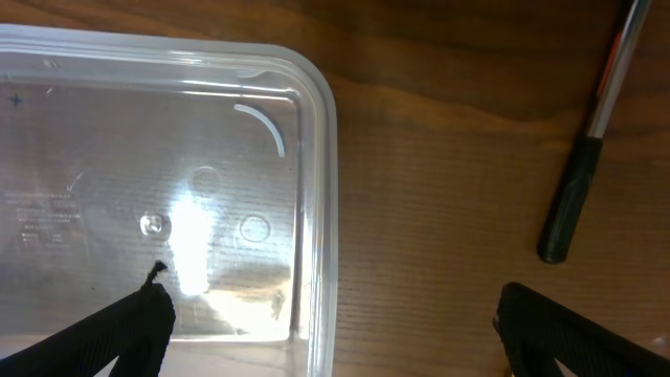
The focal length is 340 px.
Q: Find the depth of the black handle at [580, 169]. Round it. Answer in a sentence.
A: It's 0.20 m away.
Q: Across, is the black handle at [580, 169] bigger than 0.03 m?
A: No
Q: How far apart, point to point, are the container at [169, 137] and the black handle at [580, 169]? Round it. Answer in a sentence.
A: It comes to 0.24 m.
